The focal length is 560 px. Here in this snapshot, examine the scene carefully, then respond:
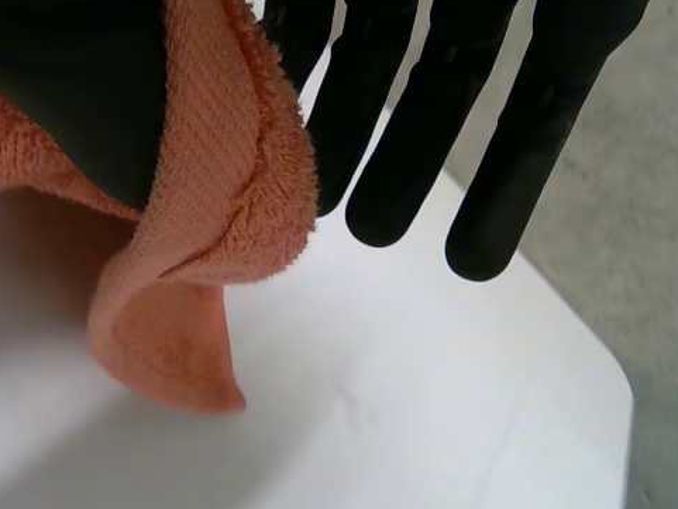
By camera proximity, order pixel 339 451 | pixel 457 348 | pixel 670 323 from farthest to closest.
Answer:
pixel 670 323 > pixel 457 348 > pixel 339 451

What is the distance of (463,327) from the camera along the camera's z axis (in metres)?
0.47

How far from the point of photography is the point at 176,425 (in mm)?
258

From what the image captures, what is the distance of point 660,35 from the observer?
51.5 cm

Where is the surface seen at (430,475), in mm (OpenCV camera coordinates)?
(58, 142, 358)

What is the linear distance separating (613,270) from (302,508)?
482mm

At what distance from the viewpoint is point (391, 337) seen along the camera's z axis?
0.40 m

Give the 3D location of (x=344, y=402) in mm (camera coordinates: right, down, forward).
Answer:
(3, 91, 341)

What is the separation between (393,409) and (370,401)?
21 millimetres

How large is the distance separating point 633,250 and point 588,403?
176mm

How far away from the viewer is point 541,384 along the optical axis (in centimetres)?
50.8

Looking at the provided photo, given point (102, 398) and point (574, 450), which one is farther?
point (574, 450)

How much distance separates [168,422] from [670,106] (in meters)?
0.53

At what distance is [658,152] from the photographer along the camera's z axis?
0.56 metres

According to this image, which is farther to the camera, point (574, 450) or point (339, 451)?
point (574, 450)

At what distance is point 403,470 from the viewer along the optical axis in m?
0.34

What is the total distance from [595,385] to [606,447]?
0.07 m

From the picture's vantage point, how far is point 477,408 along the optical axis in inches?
16.80

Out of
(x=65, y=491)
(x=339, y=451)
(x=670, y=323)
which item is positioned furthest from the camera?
(x=670, y=323)

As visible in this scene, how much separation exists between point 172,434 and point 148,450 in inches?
0.55

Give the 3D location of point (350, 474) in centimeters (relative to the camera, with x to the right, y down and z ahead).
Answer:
(0.6, 12.6, 31.6)

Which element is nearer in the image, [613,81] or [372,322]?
[372,322]

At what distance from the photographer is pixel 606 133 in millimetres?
571
